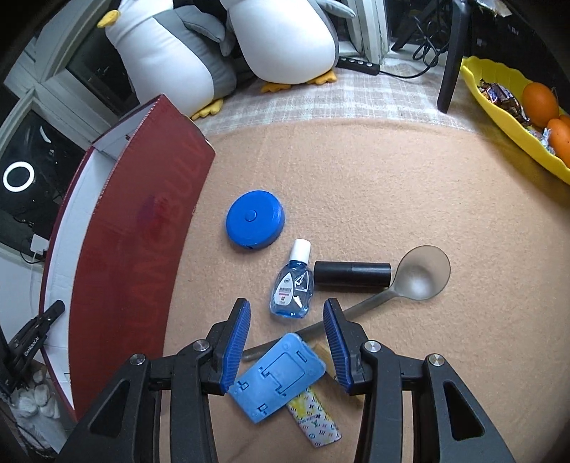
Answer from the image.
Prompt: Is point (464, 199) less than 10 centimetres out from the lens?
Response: no

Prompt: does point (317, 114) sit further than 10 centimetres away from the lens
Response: yes

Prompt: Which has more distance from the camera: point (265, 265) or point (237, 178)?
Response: Point (237, 178) is deeper.

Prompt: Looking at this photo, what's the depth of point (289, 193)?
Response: 18.7 centimetres, roughly.

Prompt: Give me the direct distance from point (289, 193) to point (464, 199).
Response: 15.6 centimetres or so.

